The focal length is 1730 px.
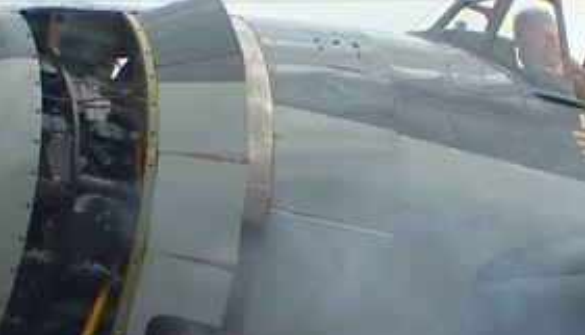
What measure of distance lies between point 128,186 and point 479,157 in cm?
161

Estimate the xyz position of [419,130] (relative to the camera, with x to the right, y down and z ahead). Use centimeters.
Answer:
(54, -16, 730)

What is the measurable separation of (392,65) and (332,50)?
0.29m

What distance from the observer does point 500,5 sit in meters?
8.07

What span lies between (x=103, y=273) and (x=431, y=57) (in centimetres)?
190

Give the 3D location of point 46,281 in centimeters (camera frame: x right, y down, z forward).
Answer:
(-93, 43, 662)

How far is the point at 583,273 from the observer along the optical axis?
6.83 m

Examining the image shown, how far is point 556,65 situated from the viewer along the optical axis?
7.88 meters

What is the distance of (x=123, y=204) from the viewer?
6.63m

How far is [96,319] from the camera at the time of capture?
666 cm

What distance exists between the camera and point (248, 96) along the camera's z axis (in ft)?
22.8

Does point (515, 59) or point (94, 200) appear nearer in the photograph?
point (94, 200)

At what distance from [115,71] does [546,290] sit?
6.39 feet

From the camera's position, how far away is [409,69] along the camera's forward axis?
7475 mm

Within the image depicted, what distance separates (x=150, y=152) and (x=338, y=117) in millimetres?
874

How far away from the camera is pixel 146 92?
677cm

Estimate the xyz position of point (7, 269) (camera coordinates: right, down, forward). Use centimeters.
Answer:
(-105, 37, 642)

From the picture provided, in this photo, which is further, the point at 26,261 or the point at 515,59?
the point at 515,59

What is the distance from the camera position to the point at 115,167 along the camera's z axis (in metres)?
6.72

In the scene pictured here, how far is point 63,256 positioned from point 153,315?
0.41m

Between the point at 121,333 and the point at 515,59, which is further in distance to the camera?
the point at 515,59
